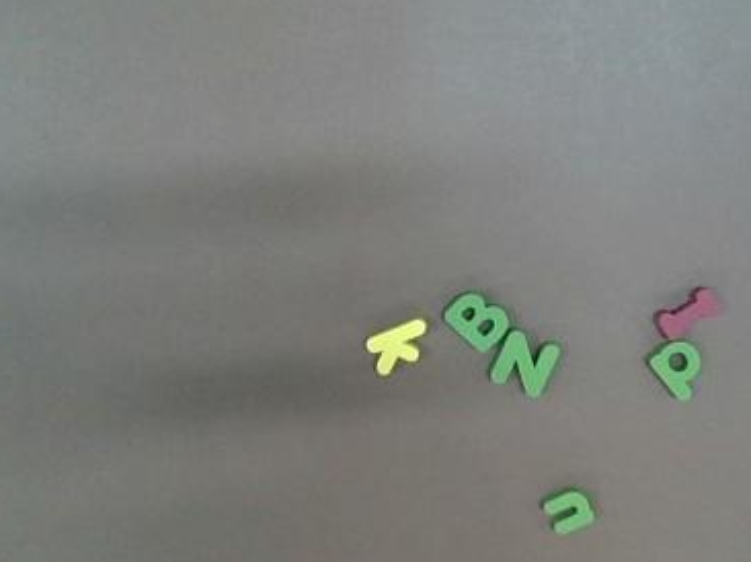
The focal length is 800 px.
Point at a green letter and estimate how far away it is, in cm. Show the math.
Position in the image: (516, 355)
Opposite edges: (500, 353), (551, 374)
Apparent size = sqrt((551 - 500)**2 + (374 - 353)**2) = 55 px
Actual size ~ 3.0 cm
Depth = focal length * actual size / apparent size = 800 * 3.0 / 55 = 43.6 cm
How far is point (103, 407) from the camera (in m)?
0.438
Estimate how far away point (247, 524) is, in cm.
45.9
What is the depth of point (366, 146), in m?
0.404
